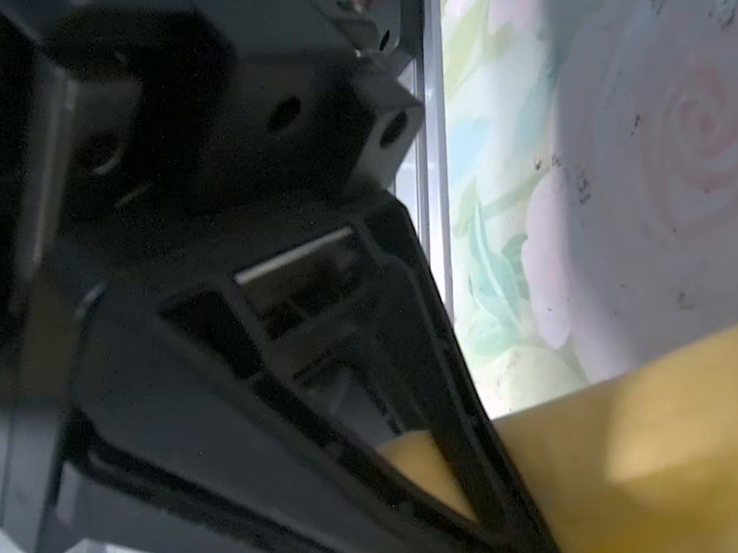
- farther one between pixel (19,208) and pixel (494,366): pixel (494,366)
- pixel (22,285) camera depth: 0.084 meters
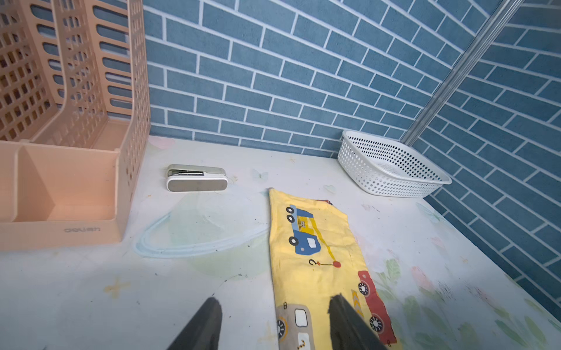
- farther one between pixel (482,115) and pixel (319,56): pixel (482,115)
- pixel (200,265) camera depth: 0.270 meters
